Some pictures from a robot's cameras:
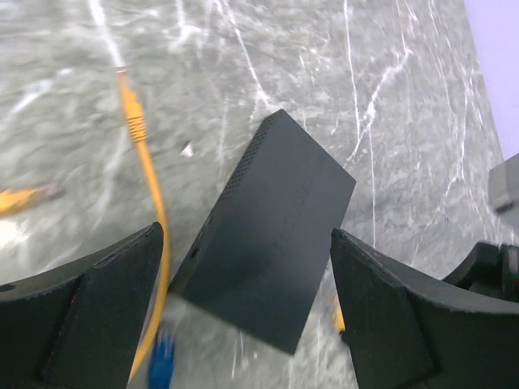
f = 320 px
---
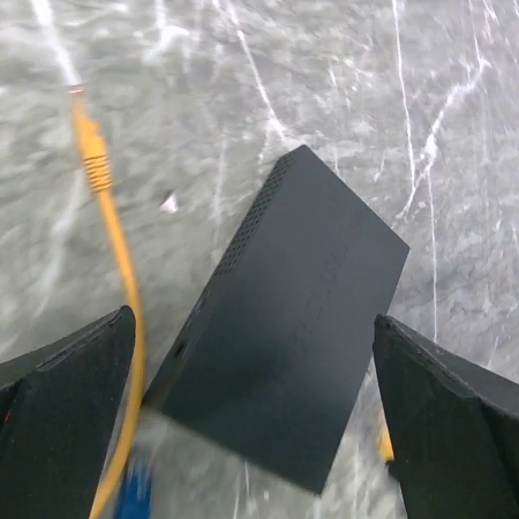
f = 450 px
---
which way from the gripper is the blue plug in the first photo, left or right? left
